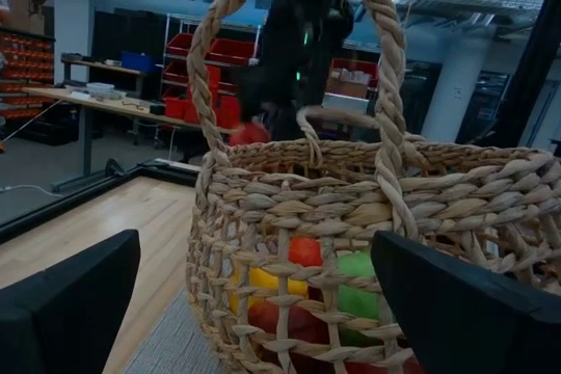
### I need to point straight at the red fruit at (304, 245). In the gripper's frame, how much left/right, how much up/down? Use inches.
You'd move 0.9 in right and 0.9 in down.

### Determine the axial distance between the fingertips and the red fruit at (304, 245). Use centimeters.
Approximately 4.2 cm.

